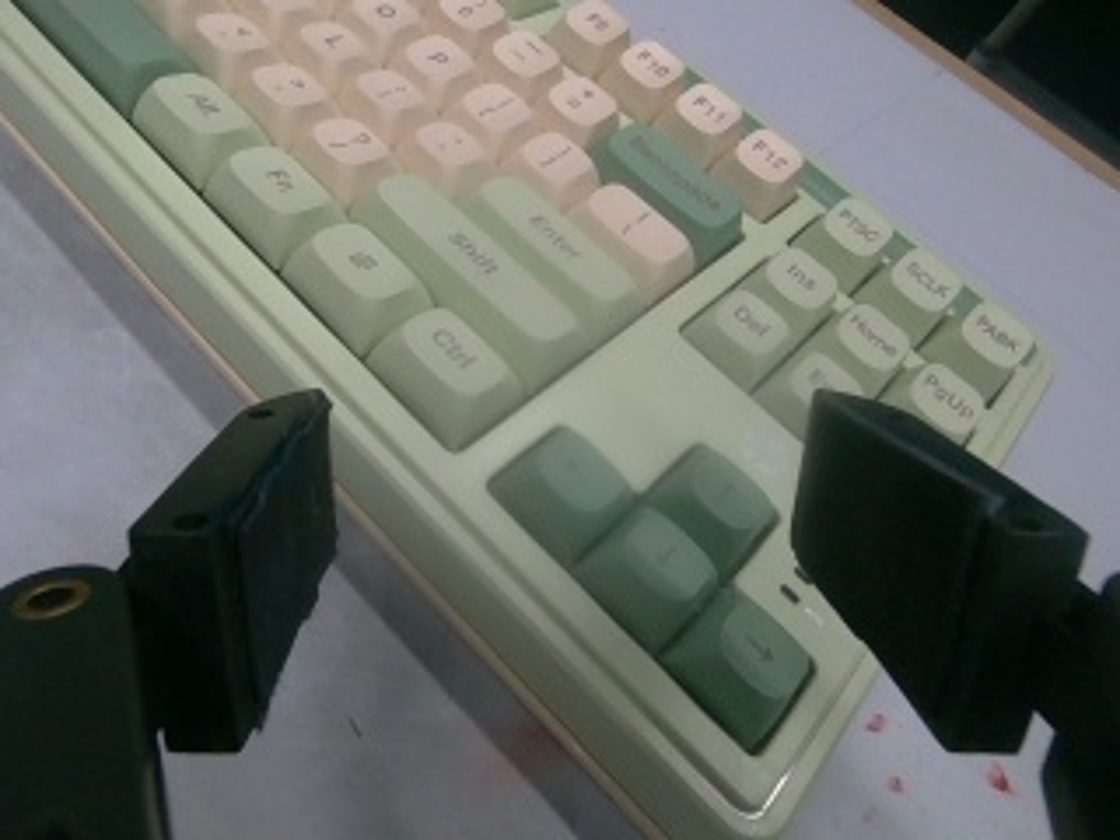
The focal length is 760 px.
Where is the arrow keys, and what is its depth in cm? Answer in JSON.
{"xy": [659, 561], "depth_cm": 11.7}
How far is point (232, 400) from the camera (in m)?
0.143
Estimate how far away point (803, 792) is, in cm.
11.3
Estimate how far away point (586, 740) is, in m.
0.117
